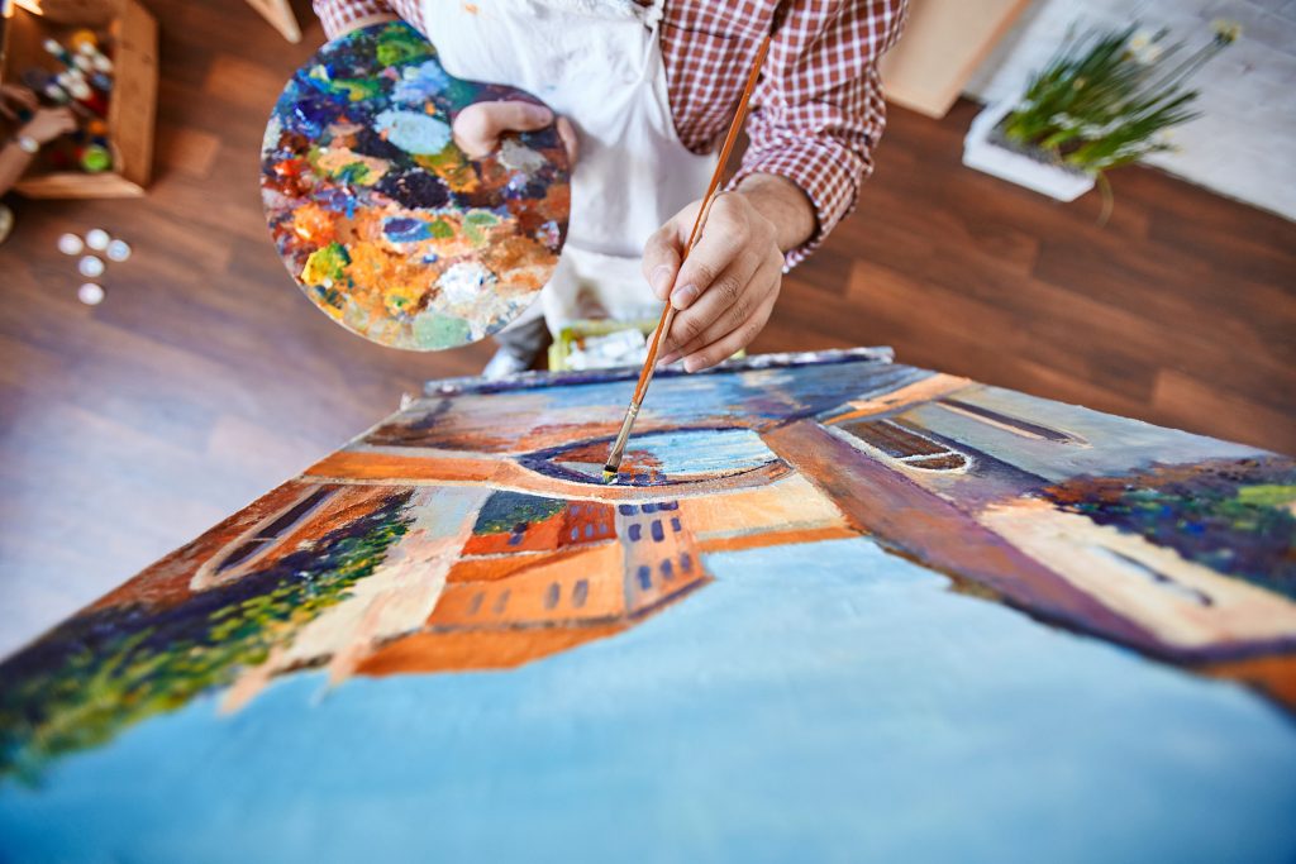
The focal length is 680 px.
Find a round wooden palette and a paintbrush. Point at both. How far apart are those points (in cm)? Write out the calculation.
Round wooden palette: at (409, 196), depth ≈ 55.3 cm
Paintbrush: at (692, 237), depth ≈ 42.6 cm
Gap in the image plane ≈ 23.3 cm
Depth gap = 55.3 − 42.6 = 12.7 cm
Total distance = √(gap in the image plane² + depth gap²) = √(23.3² + 12.7²) = 26.5 cm
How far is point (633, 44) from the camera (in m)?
0.524
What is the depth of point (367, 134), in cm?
56.1
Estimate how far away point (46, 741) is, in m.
0.240
